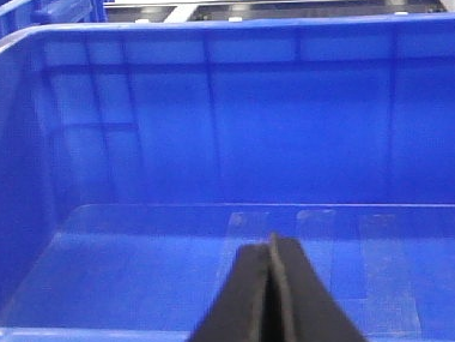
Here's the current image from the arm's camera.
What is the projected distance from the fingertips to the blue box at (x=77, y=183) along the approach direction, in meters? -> About 0.356 meters.
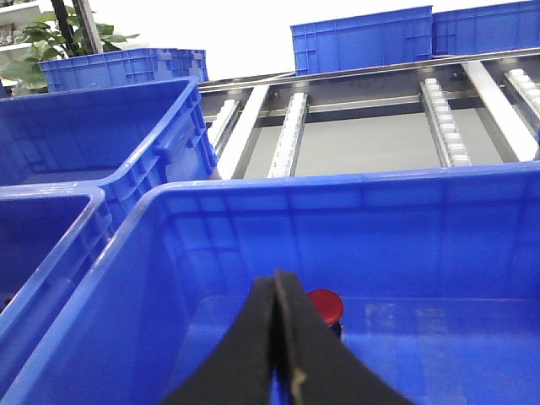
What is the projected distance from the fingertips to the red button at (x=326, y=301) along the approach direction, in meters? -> About 0.223 meters.
